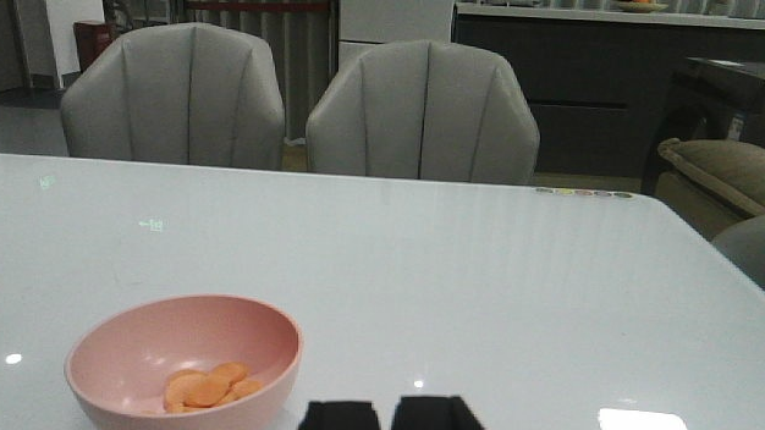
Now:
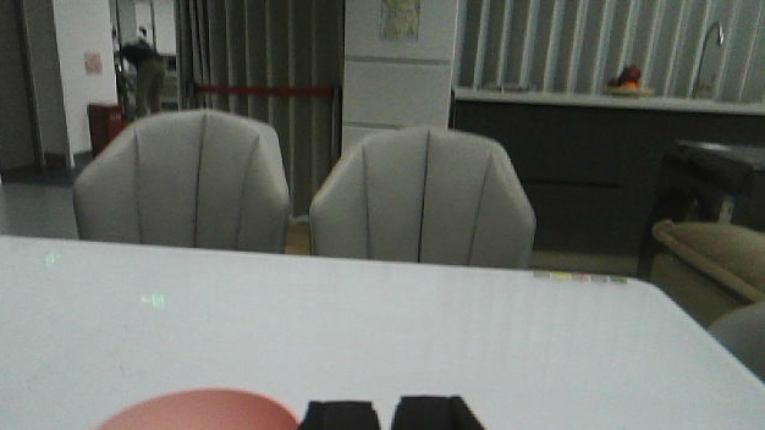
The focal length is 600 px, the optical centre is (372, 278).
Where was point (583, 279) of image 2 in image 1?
[587, 194]
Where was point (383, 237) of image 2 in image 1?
[382, 156]
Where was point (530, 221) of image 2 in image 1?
[534, 138]
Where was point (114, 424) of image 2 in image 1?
[109, 327]
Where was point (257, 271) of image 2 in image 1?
[252, 187]
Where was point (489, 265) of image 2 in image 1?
[490, 184]
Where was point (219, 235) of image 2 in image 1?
[213, 154]
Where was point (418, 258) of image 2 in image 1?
[418, 175]
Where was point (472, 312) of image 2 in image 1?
[472, 226]
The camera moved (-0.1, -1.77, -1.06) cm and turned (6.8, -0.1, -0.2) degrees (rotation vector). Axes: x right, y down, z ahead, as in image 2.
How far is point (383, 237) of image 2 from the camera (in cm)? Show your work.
In image 1: (382, 156)
Lens distortion: small
Corrected for the turn = (382, 156) rotated by (-6.8, 0.1, 0.2) degrees = (383, 229)
Disparity in y = 229 − 237 = -8 px, too small to triangulate
Estimated depth ≈ 133.0 cm
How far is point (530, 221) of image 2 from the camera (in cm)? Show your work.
In image 1: (534, 138)
Lens distortion: small
Corrected for the turn = (534, 138) rotated by (-6.8, 0.1, 0.2) degrees = (532, 212)
Disparity in y = 212 − 221 = -9 px, too small to triangulate
Estimated depth ≈ 120.3 cm
